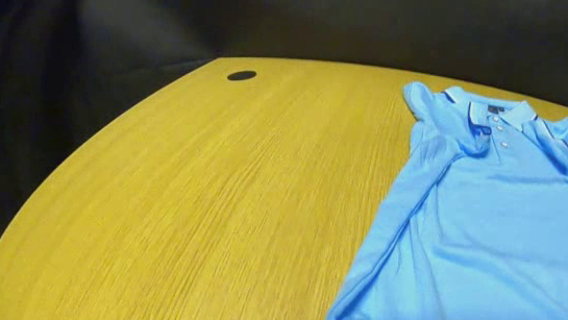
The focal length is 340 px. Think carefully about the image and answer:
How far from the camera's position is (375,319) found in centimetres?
18.2

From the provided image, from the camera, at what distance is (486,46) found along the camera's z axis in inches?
20.44

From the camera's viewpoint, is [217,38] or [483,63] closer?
[483,63]

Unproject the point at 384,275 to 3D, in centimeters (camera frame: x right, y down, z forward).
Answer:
(6.7, 9.1, 21.1)

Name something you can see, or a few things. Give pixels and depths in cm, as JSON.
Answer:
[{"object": "table", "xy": [180, 238], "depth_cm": 27.1}, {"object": "shirt", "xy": [535, 259], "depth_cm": 19.5}]

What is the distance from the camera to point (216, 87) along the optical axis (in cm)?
57.3

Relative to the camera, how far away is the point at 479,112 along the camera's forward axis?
1.364 feet

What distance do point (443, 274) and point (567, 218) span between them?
0.534 feet

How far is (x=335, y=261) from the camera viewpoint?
0.231m

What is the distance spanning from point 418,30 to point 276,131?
0.369 metres

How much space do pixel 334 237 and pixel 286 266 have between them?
0.156 feet

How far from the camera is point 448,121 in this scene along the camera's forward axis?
39.5 centimetres

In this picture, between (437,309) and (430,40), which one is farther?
(430,40)

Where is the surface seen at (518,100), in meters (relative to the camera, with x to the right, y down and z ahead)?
(0.424, -0.151, 0.513)

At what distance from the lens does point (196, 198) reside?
31.3 cm

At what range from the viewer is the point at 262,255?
0.244m

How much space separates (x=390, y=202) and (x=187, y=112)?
354 millimetres

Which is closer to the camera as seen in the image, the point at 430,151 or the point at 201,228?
the point at 201,228
